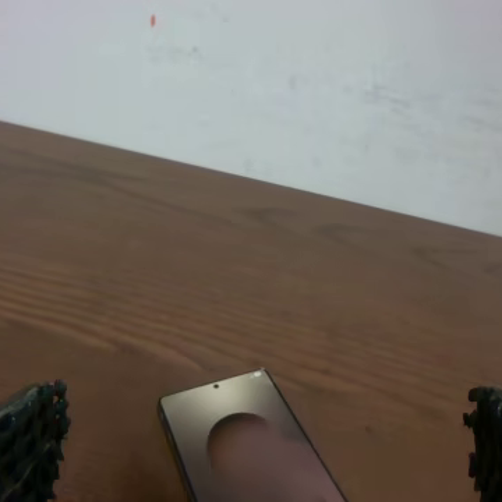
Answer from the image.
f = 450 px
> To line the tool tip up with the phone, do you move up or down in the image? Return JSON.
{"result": "down"}
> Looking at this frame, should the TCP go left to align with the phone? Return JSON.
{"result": true}
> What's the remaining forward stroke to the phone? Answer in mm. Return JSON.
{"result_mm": 111}
